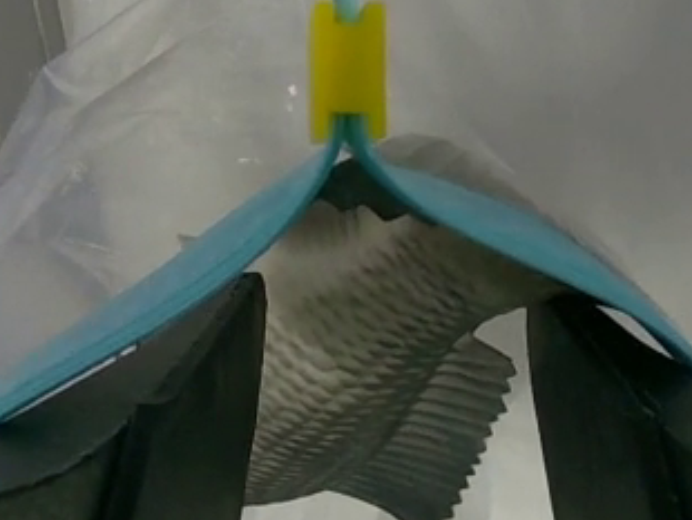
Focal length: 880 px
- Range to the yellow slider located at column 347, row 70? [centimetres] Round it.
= 14
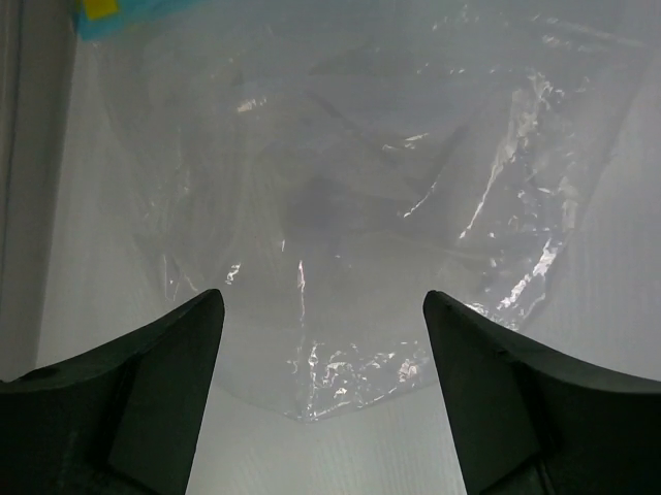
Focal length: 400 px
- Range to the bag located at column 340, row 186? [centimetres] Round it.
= 19
